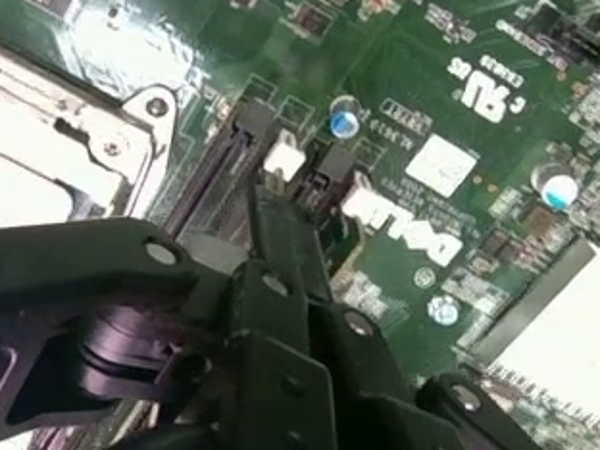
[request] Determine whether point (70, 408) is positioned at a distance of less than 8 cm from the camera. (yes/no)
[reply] no
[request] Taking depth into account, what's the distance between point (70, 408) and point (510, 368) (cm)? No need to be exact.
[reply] 14 cm
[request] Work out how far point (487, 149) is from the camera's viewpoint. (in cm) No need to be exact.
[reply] 19 cm
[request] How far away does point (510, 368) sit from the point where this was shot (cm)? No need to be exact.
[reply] 21 cm
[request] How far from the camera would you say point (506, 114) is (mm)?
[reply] 186 mm
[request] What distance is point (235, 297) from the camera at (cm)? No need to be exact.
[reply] 12 cm
